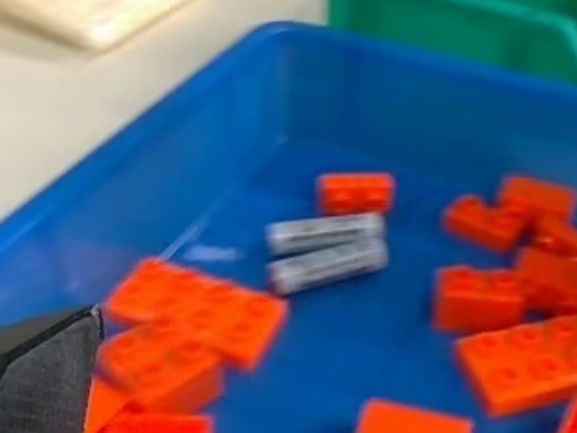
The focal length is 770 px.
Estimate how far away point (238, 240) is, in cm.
32.2
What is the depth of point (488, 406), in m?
0.25
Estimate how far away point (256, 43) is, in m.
0.34
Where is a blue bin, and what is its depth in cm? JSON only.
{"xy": [248, 174], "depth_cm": 35.7}
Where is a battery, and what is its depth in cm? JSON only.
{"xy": [291, 236], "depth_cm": 30.5}
